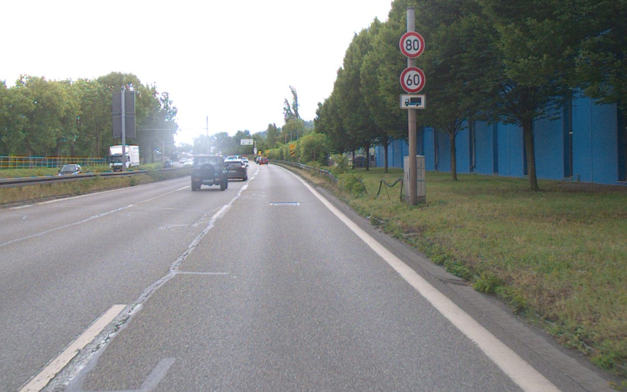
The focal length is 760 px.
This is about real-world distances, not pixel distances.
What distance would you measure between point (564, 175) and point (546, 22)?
26.3 m

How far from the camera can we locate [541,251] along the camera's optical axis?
431 inches

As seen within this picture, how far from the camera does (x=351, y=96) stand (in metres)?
65.9

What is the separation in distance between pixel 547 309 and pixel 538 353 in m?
1.65

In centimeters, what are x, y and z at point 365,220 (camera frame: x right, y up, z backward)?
(136, -61, -2008)

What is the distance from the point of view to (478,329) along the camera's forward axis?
719 cm

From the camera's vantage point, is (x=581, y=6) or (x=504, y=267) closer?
(x=504, y=267)

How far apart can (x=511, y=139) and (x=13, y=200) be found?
33.4m

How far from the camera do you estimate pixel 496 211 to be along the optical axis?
19.6 metres

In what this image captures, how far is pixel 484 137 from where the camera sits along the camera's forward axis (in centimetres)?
5567

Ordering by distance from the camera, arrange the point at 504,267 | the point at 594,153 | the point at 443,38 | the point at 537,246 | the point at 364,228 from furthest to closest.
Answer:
1. the point at 594,153
2. the point at 443,38
3. the point at 364,228
4. the point at 537,246
5. the point at 504,267

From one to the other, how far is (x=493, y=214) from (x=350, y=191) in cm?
1156

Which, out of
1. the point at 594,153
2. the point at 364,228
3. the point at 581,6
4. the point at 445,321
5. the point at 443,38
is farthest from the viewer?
the point at 594,153

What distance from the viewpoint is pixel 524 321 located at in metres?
7.82

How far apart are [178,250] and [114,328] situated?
594cm

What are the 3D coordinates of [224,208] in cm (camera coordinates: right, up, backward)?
(-285, -39, -2440)

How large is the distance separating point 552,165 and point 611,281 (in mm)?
35445

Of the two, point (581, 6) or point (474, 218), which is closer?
point (581, 6)

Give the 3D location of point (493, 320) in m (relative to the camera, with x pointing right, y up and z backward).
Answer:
(1.79, -1.17, -7.67)

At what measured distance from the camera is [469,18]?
1059 inches

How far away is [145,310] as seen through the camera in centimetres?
773

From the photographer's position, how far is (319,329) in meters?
7.02

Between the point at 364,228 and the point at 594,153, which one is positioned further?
the point at 594,153
